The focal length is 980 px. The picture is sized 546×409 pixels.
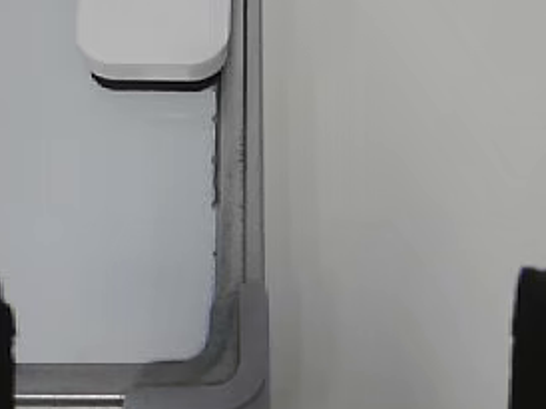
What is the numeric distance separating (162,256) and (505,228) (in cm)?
13.0

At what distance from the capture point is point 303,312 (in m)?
0.35

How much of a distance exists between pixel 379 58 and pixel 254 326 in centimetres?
14.2

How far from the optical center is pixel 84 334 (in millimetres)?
334

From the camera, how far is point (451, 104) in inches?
15.88

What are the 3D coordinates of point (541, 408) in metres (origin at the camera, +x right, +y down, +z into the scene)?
(0.030, 0.022, 0.110)

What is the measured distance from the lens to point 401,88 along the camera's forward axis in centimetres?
40.7

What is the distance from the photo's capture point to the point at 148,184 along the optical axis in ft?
1.20

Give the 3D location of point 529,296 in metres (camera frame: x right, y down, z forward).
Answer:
(0.029, 0.010, 0.113)

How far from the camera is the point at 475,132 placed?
39.6 cm

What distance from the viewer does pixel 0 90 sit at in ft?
1.28

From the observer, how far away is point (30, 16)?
1.351 ft

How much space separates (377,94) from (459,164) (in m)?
0.05

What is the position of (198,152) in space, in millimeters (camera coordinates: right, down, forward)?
(-29, -20, 374)

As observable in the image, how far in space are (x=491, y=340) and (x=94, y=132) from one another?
0.548ft

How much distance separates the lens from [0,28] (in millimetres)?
407

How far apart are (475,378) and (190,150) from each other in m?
0.13

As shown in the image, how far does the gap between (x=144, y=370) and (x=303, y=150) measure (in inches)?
4.42
